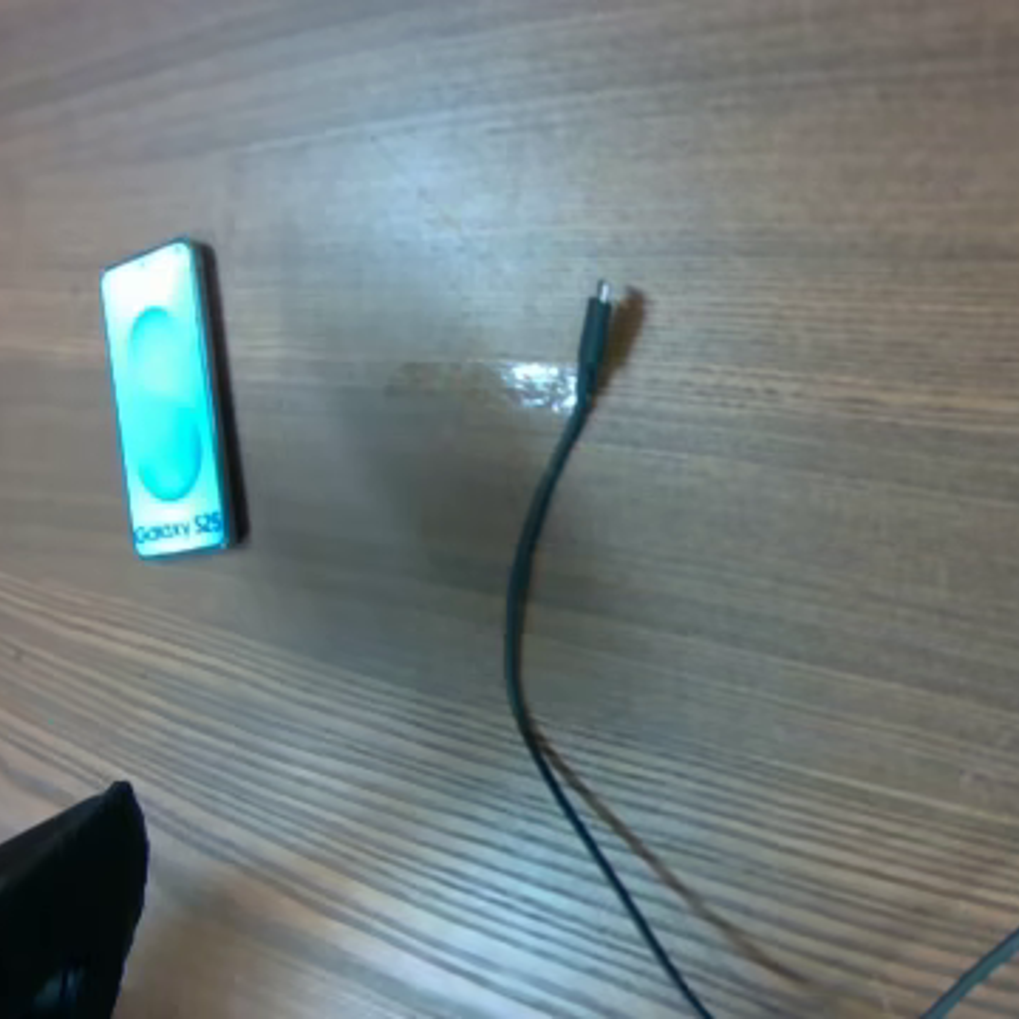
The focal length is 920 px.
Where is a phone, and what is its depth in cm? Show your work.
Pixel: (154, 287)
Edge pixels: (150, 250), (186, 550)
Span in the image = √((186 - 150)² + (550 - 250)²) = 302 px
Real span ≈ 14.3 cm
Depth = focal length × real span / span in the image = 920 × 14.3 / 302 = 43.6 cm
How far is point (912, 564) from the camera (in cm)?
29.1
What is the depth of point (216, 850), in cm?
44.5
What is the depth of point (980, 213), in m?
0.277
